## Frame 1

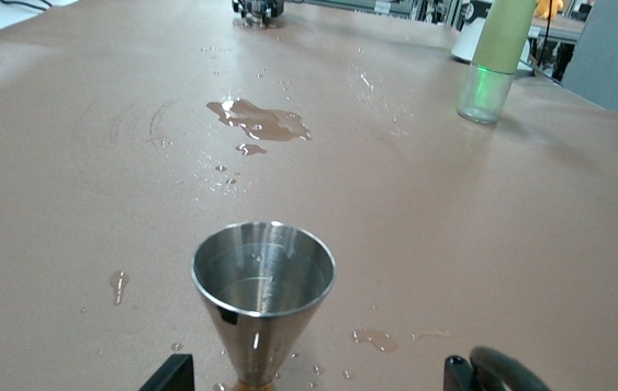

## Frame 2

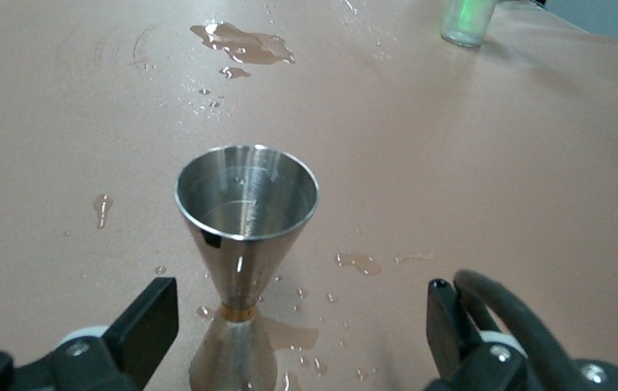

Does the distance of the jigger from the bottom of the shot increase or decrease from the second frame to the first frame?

decrease

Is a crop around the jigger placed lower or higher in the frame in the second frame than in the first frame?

higher

